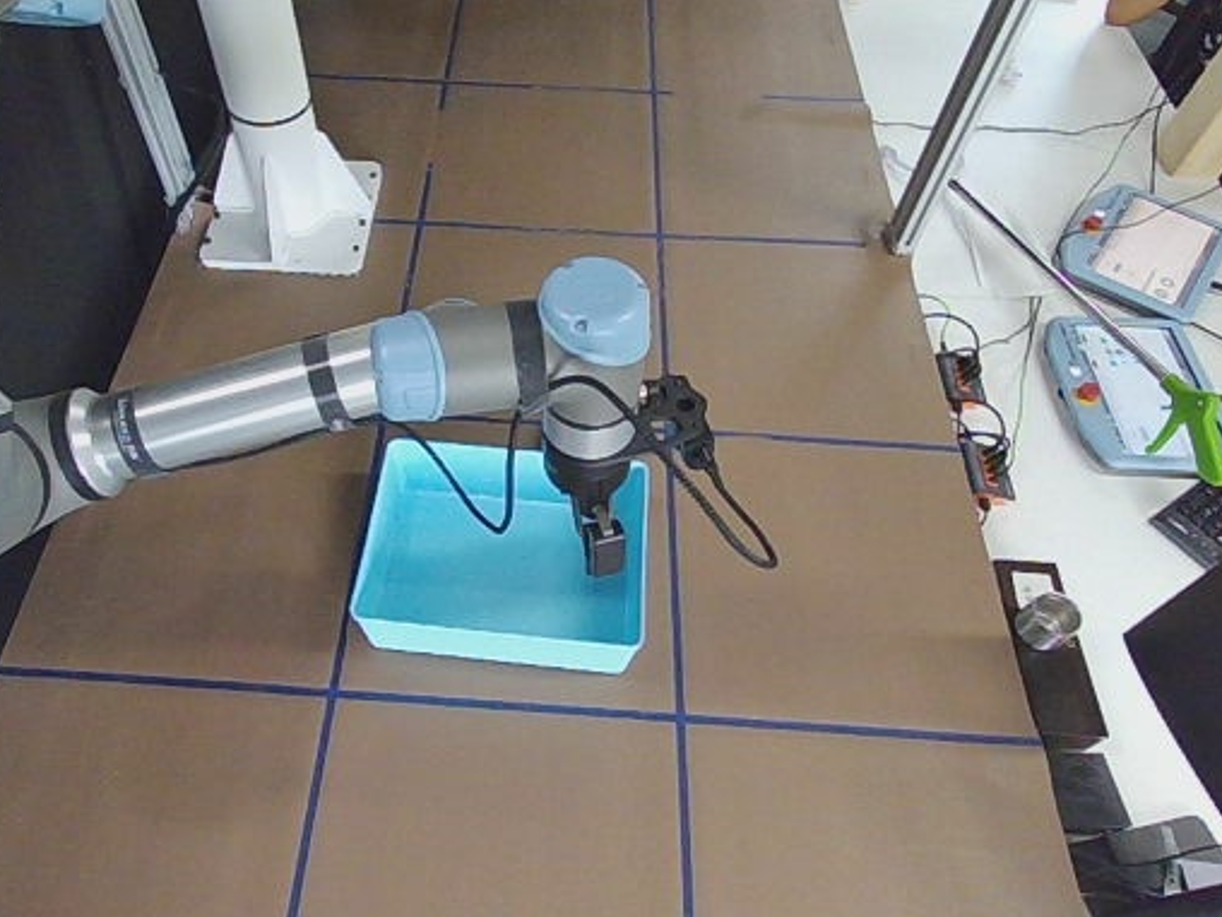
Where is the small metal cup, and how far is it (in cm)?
(1050, 619), 108.9 cm
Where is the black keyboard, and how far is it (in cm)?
(1211, 521), 126.2 cm
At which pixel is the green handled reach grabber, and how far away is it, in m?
(1201, 407), 1.233 m
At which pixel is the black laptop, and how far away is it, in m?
(1206, 653), 0.896 m
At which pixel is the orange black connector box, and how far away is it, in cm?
(961, 371), 138.3 cm
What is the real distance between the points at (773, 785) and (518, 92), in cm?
130.1
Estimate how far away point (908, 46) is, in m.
1.97
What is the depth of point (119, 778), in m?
0.97
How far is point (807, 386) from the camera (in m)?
1.29
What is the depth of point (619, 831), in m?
0.94
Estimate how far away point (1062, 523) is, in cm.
127.4
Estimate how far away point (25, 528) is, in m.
0.67
